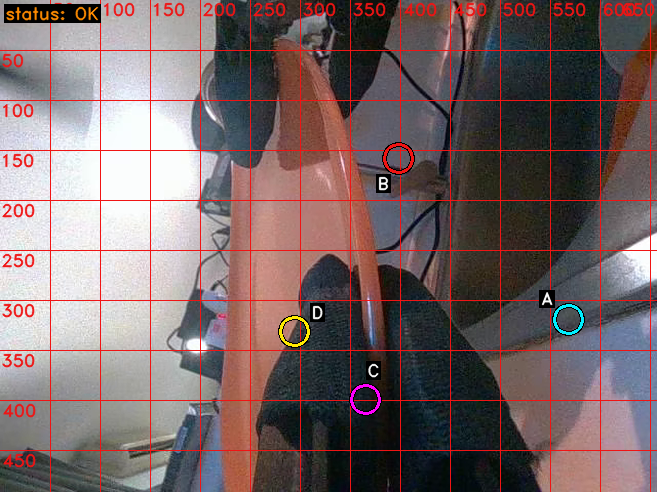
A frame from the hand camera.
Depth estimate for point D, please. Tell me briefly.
2.9 inches, roughly.

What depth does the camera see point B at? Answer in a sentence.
It's roughly 26.4 inches from the lens.

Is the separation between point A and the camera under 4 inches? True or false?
false

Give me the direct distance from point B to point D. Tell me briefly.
Looks like 24.7 inches.

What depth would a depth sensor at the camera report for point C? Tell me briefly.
Maybe 2.4 inches.

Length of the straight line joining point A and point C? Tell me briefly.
Straight line: 5.4 inches.

